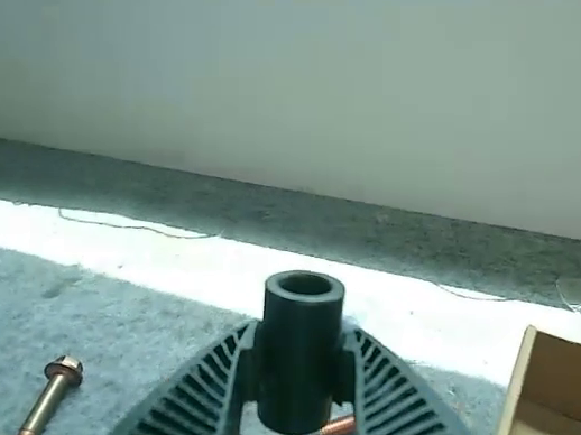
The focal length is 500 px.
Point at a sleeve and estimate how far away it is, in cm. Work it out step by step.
Pixel: (303, 306)
Edge pixels: (298, 270), (302, 434)
Apparent span = √((302 − 298)² + (434 − 270)²) = 164 px
Actual span ≈ 4.1 cm
Depth = focal length × actual span / apparent span = 500 × 4.1 / 164 = 12.5 cm
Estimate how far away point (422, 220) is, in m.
0.471
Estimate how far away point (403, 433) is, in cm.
8.8
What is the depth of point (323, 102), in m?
0.467
